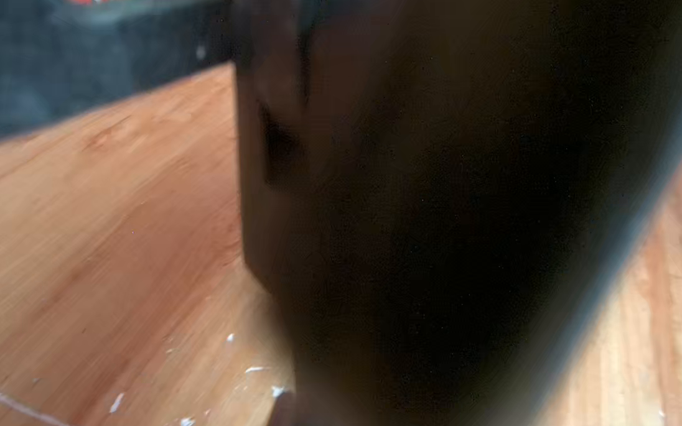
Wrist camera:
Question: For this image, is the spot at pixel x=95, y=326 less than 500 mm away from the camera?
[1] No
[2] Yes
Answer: 2

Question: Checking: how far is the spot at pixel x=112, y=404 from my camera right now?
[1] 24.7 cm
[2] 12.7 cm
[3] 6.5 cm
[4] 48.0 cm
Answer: 1

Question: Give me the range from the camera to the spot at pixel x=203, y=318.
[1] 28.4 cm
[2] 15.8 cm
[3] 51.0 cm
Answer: 1

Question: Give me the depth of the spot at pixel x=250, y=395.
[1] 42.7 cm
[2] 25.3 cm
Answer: 2

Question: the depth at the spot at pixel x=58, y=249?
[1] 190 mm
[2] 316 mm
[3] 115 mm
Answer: 2

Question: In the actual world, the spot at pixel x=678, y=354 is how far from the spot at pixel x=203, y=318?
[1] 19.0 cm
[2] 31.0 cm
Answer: 2

